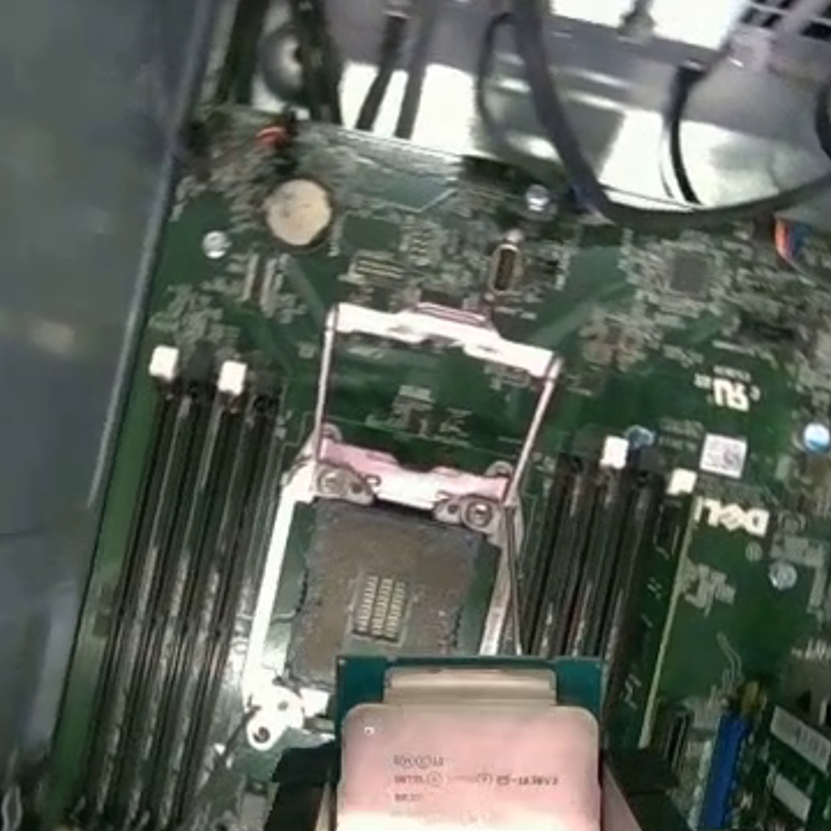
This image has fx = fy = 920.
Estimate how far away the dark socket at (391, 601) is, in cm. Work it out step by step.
Physical size ~ 5.1 cm
Opposite edges: (303, 588), (465, 613)
Size in the image = sqrt((465 - 303)**2 + (613 - 588)**2) = 164 px
Distance = focal length * physical size / size in the image = 920 * 5.1 / 164 = 28.6 cm
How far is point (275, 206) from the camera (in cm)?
28.3
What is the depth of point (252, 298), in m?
0.29
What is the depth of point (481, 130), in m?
0.30
